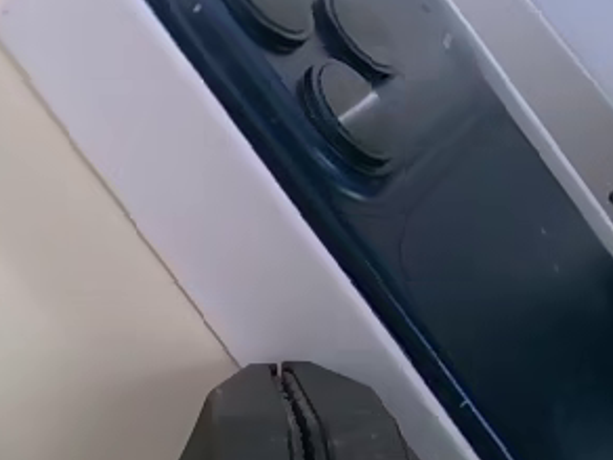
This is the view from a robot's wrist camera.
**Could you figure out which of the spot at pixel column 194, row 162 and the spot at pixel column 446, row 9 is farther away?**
the spot at pixel column 446, row 9

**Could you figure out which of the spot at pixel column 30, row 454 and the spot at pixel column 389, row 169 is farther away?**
the spot at pixel column 389, row 169

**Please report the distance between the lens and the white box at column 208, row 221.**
0.101 meters

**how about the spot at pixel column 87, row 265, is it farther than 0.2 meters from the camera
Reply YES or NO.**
NO

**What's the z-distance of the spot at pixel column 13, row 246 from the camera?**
0.095 meters

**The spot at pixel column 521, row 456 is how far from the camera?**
0.097 meters

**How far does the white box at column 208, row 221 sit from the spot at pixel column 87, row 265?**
0.016 meters

